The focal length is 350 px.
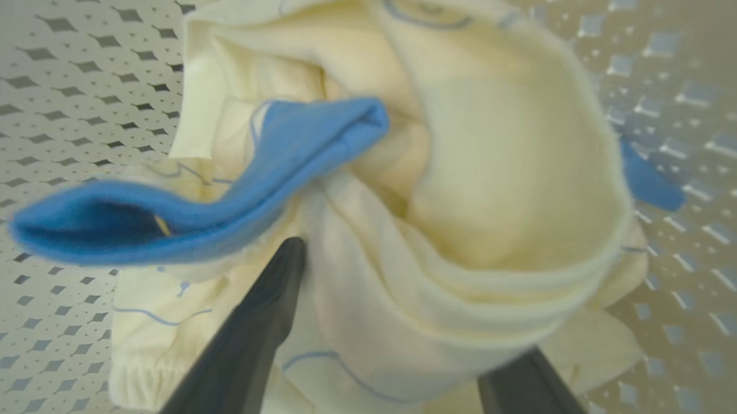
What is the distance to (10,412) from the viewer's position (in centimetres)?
14.5

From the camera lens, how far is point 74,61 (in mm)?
115

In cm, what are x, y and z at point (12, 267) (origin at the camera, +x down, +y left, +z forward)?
(2.8, 16.6, 15.6)

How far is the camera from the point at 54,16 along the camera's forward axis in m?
0.100

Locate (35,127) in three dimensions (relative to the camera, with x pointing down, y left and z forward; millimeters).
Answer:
(-30, 127, 127)

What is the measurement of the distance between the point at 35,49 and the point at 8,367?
142mm

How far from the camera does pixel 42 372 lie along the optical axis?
0.160 m

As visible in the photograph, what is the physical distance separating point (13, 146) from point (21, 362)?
101mm

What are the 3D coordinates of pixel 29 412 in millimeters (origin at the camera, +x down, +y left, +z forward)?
(92, 152, 150)

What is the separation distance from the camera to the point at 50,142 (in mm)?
136

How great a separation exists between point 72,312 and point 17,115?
0.343 ft

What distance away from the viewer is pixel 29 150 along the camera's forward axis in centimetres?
13.3

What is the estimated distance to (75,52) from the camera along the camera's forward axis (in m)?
0.113

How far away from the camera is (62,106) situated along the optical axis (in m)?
0.127

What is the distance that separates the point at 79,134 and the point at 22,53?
0.138 feet

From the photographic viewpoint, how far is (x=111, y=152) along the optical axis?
15.5 centimetres
